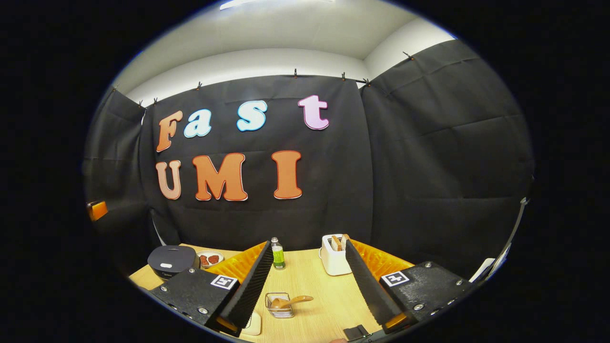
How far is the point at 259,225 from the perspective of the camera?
0.856 m

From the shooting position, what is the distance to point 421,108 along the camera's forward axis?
57.3 cm

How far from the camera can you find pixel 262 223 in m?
0.859

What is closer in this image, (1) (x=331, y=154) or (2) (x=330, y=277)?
(2) (x=330, y=277)

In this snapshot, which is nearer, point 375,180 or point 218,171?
point 218,171

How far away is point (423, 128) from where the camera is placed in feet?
1.922

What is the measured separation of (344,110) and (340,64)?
0.804 metres

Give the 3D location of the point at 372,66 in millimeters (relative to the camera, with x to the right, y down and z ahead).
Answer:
(779, -1446, 1216)

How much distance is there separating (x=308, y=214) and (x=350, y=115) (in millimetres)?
804

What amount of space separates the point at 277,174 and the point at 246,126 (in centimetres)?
39.5

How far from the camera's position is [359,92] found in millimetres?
972

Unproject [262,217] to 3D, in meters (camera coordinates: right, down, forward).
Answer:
(-0.266, 0.294, 0.860)

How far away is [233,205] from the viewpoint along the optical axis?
2.733 feet

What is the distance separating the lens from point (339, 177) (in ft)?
3.032

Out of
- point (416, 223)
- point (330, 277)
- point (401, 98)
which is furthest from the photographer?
point (401, 98)

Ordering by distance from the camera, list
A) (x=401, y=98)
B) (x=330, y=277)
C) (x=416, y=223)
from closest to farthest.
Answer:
(x=330, y=277) < (x=416, y=223) < (x=401, y=98)

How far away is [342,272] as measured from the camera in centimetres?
49.7

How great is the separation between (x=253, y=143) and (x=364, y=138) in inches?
28.05

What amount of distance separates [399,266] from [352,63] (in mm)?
1893

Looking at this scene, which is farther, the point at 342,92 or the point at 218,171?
the point at 342,92

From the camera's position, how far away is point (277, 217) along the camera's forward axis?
873 mm

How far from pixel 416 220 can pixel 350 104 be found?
0.951 metres

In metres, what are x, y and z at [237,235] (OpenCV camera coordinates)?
(-0.441, 0.441, 0.834)
